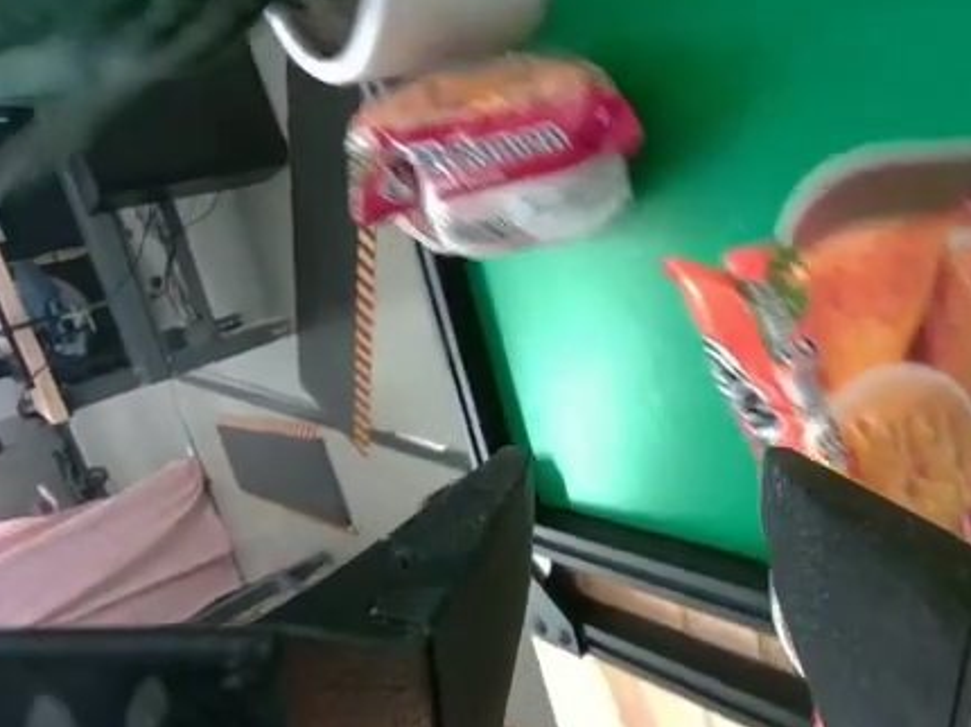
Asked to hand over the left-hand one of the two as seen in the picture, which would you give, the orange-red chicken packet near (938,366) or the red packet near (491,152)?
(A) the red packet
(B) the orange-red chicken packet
A
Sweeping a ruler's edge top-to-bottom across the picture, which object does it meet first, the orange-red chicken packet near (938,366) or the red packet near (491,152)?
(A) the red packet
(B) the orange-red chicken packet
A
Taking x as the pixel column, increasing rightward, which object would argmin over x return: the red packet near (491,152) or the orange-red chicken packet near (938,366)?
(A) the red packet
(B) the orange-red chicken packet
A
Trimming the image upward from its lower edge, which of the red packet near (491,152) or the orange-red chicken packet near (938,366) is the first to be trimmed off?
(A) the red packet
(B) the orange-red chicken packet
B
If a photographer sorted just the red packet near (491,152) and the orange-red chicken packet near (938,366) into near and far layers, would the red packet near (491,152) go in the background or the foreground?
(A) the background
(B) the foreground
A
